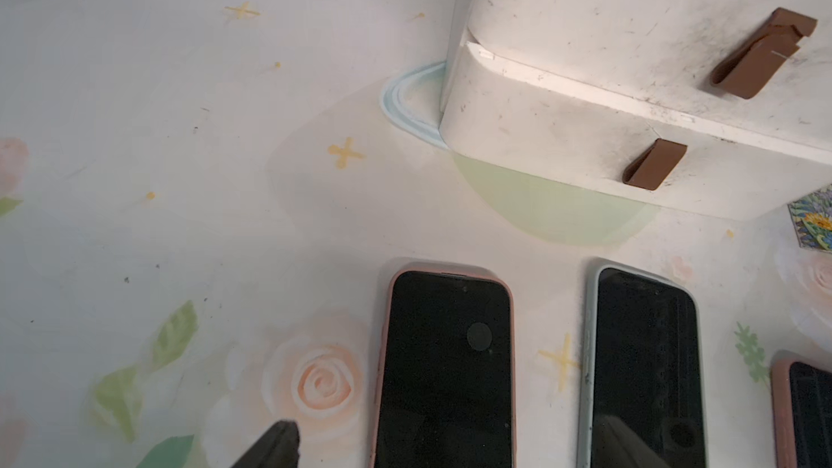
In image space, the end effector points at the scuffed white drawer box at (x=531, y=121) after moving up.
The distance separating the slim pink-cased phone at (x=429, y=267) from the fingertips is 13.6 centimeters.
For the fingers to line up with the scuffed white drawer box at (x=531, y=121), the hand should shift 5.2 centimeters right.
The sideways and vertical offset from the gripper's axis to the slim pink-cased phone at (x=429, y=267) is 0.9 centimeters left and 4.5 centimeters down.
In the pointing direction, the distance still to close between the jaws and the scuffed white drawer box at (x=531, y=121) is 16.7 centimeters.
